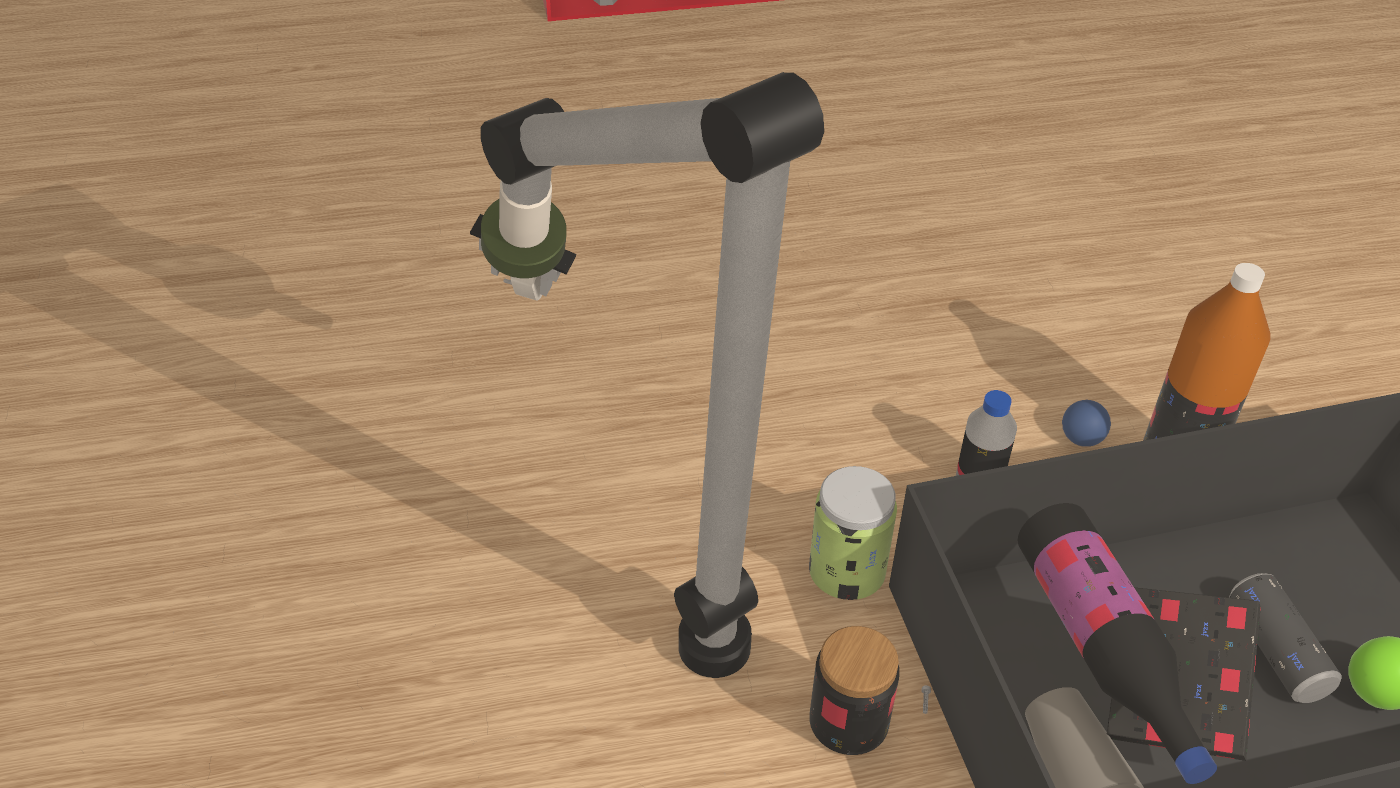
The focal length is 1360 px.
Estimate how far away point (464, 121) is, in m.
2.130
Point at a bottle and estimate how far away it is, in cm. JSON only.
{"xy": [988, 435], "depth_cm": 152.8}
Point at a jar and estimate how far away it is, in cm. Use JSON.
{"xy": [852, 532], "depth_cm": 140.4}
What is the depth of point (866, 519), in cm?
139.4
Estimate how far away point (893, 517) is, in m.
1.420
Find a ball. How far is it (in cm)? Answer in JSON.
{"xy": [1086, 423], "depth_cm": 161.4}
